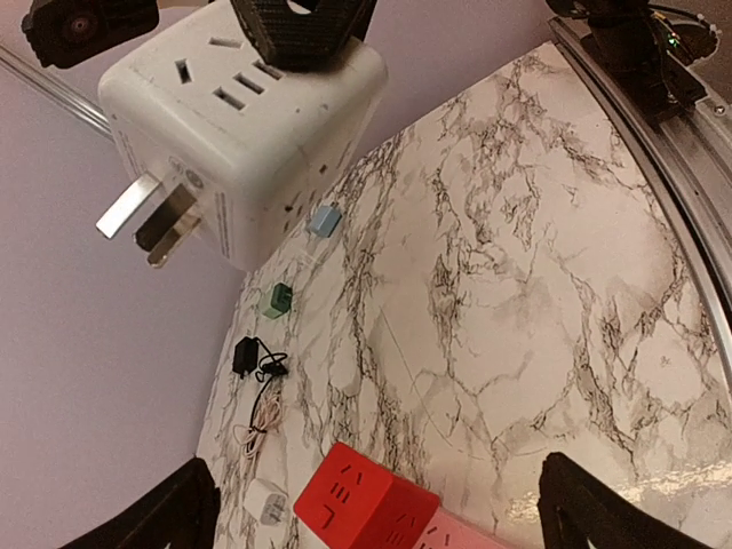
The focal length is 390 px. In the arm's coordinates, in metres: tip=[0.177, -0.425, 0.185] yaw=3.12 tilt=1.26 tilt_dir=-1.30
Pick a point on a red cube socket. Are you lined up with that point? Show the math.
Red cube socket: pixel (357, 506)
Going straight down, the gripper lands at: (568, 505)
Offset right in the image ≈ -0.092 m
Offset up in the image ≈ 0.012 m
Image right, in the arm's axes = (cos(yaw), sin(yaw)) = (cos(3.12), sin(3.12)) = (-1.000, 0.022)
Image up, in the arm's axes = (-sin(yaw), cos(yaw)) = (-0.022, -1.000)
Move = offset right × image right + offset up × image up = -0.092 × (-1.000, 0.022) + 0.012 × (-0.022, -1.000) = (0.092, -0.014) m
Target = tip + move = (0.177, -0.425) + (0.092, -0.014) = (0.269, -0.439) m
Distance to move = √(0.092² + (-0.014)²) = 0.093 m
Lined up (within 0.02 m)? 0.093 ≥ 0.02, so no
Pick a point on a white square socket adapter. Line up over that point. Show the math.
White square socket adapter: pixel (240, 142)
Going straight down, the gripper lands at: (568, 505)
Offset right in the image ≈ 0.028 m (as if seen from straight overhead; perspective puts the point's pixel left of the landing spot)
Offset up in the image ≈ 0.046 m
Image right, in the arm's axes = (cos(yaw), sin(yaw)) = (cos(3.12), sin(3.12)) = (-1.000, 0.022)
Image up, in the arm's axes = (-sin(yaw), cos(yaw)) = (-0.022, -1.000)
Move = offset right × image right + offset up × image up = 0.028 × (-1.000, 0.022) + 0.046 × (-0.022, -1.000) = (-0.029, -0.045) m
Target = tip + move = (0.177, -0.425) + (-0.029, -0.045) = (0.148, -0.470) m
Distance to move = √((-0.029)² + (-0.045)²) = 0.054 m
Lined up before moving (within 0.02 m)? 0.054 ≥ 0.02, so no
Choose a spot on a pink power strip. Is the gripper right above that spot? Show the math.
Pink power strip: pixel (446, 532)
Going straight down, the gripper lands at: (568, 505)
Offset right in the image ≈ -0.072 m
Offset up in the image ≈ -0.004 m
Image right, in the arm's axes = (cos(yaw), sin(yaw)) = (cos(3.12), sin(3.12)) = (-1.000, 0.022)
Image up, in the arm's axes = (-sin(yaw), cos(yaw)) = (-0.022, -1.000)
Move = offset right × image right + offset up × image up = -0.072 × (-1.000, 0.022) + (-0.004) × (-0.022, -1.000) = (0.072, 0.002) m
Target = tip + move = (0.177, -0.425) + (0.072, 0.002) = (0.249, -0.423) m
Distance to move = √(0.072² + 0.002²) = 0.072 m
Lined up (within 0.02 m)? 0.072 ≥ 0.02, so no
